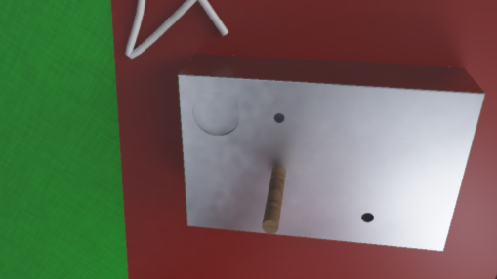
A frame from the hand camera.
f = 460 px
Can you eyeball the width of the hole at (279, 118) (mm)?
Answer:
7
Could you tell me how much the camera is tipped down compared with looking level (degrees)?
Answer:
61
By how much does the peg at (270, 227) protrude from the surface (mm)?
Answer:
60
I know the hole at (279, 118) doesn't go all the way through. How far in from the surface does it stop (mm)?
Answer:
6
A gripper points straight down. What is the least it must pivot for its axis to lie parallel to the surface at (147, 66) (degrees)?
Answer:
90
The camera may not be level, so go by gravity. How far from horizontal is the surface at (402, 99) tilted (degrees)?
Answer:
0
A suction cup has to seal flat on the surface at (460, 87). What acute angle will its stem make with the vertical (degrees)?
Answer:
89
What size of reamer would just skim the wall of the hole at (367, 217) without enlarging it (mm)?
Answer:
9
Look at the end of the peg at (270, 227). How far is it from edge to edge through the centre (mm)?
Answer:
9
